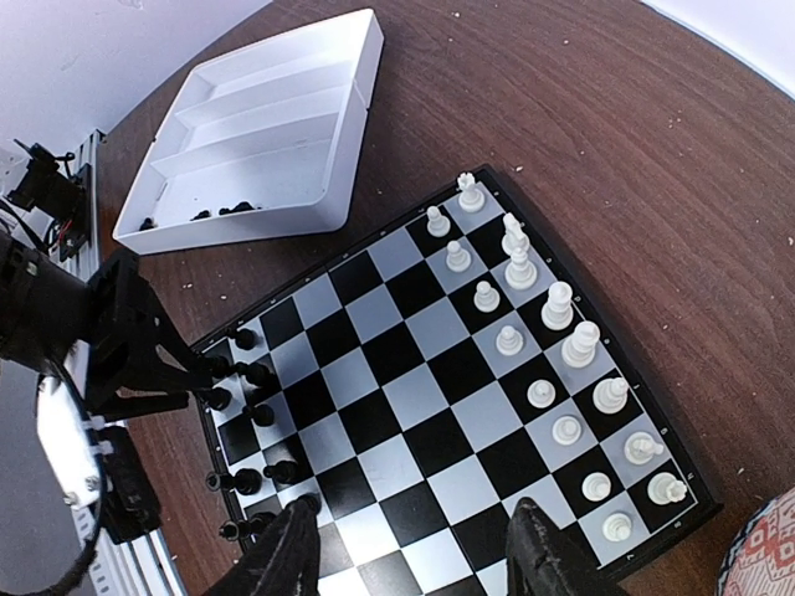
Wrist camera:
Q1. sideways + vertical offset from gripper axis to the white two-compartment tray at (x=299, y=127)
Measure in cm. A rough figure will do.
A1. left by 10 cm, then up by 8 cm

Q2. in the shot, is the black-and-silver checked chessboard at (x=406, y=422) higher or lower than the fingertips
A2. higher

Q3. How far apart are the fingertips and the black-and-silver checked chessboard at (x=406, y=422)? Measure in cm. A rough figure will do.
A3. 15 cm

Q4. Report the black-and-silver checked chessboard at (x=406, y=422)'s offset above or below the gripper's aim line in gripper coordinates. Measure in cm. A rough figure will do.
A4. down by 8 cm

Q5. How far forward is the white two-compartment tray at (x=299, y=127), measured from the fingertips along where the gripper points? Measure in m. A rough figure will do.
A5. 0.33 m

